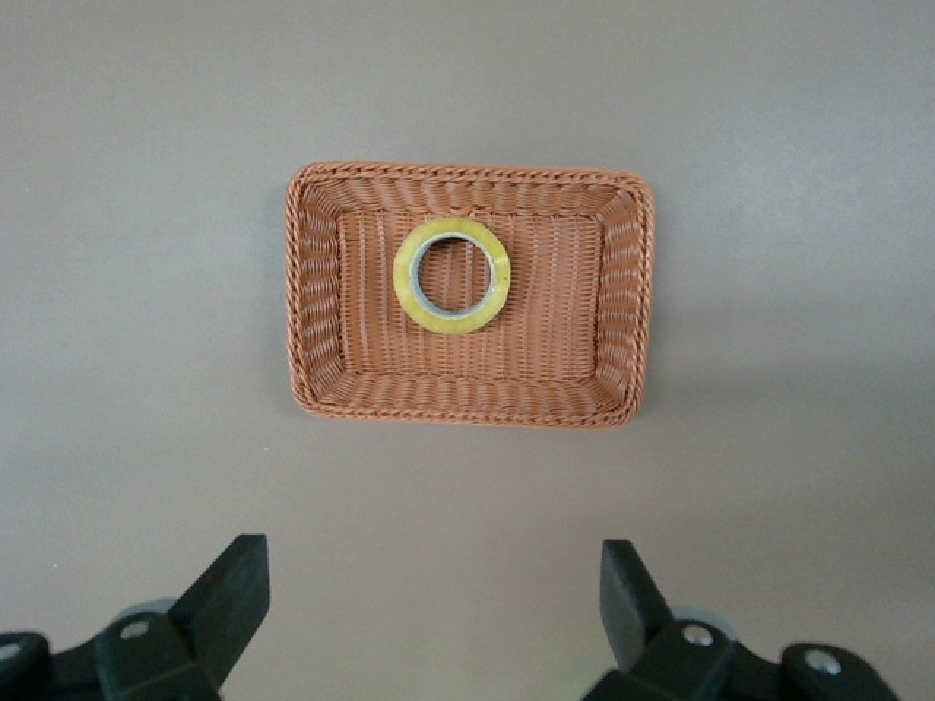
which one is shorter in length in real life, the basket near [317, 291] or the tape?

The tape

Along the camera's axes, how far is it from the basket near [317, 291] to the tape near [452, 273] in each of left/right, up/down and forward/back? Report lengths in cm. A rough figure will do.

Right by 13 cm, then up by 2 cm, then forward by 2 cm

